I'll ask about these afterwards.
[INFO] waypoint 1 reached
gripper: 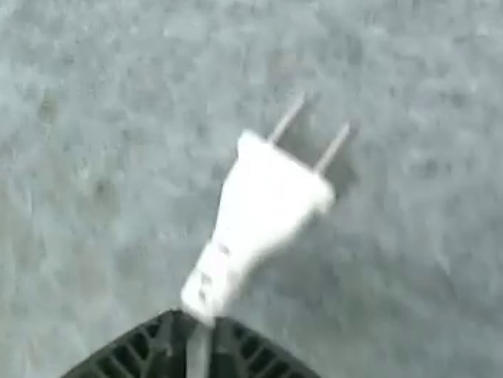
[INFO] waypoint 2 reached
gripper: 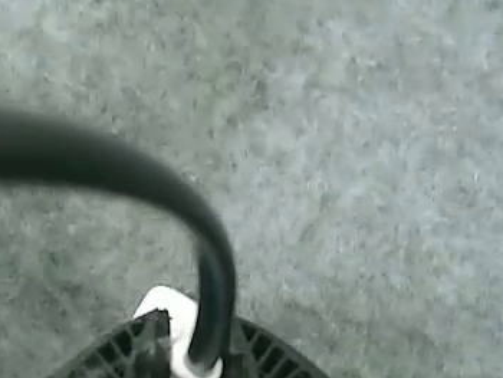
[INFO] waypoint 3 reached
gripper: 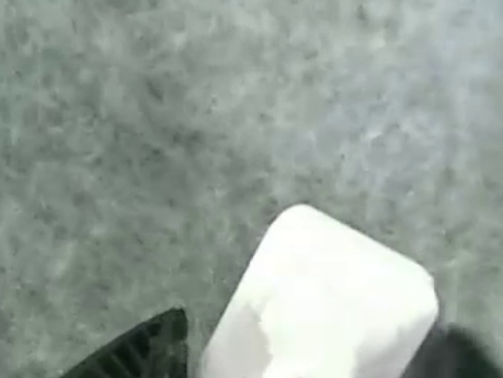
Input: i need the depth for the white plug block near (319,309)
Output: 115 millimetres
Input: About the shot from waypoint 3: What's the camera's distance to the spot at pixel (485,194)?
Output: 125 millimetres
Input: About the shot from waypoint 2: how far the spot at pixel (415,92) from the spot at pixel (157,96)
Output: 80 millimetres
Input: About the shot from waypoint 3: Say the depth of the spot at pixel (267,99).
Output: 125 millimetres
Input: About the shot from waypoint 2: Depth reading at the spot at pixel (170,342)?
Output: 121 millimetres
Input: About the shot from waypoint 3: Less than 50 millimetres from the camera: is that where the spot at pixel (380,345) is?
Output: no
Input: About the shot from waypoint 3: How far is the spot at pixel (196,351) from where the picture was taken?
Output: 133 millimetres
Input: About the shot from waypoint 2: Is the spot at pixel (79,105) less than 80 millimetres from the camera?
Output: no
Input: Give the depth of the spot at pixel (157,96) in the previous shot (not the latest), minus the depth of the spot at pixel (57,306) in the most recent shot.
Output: 72 millimetres
